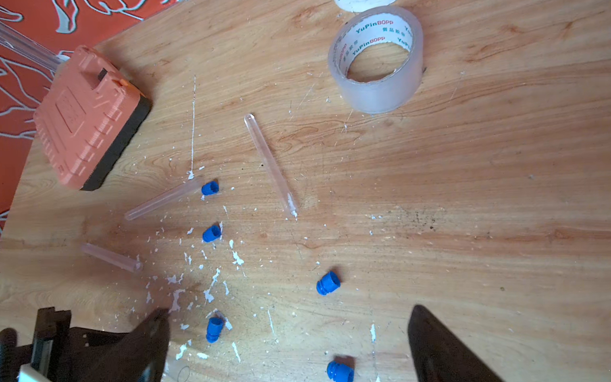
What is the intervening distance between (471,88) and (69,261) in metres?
0.64

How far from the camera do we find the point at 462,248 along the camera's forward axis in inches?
9.66

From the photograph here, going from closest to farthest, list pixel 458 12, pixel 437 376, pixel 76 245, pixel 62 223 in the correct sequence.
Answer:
pixel 437 376, pixel 458 12, pixel 76 245, pixel 62 223

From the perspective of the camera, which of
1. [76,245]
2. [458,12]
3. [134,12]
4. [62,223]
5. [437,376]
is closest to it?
[437,376]

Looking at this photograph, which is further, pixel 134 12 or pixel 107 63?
pixel 134 12

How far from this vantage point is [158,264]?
1.237 ft

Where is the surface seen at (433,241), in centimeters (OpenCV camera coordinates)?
(11.4, 4.1, 25.5)

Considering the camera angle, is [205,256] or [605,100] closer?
[605,100]

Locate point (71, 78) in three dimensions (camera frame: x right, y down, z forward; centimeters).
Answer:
(-48.2, -21.6, 51.3)

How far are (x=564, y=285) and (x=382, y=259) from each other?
0.13 meters

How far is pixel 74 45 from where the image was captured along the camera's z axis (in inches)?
26.76

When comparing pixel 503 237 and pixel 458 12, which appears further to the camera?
pixel 458 12

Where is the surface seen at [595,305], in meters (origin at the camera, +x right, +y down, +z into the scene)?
(0.202, 0.074, 0.209)

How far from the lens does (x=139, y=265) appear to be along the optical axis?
15.41 inches

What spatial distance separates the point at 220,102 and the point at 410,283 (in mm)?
339

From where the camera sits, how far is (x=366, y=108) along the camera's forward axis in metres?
0.30

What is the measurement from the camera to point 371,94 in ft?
0.89

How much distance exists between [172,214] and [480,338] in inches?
14.80

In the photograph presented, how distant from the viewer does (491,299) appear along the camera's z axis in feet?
0.76

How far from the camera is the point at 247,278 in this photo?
0.32 meters

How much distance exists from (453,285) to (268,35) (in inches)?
15.06

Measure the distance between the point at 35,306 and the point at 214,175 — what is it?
418 mm

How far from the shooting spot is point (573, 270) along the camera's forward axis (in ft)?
0.71
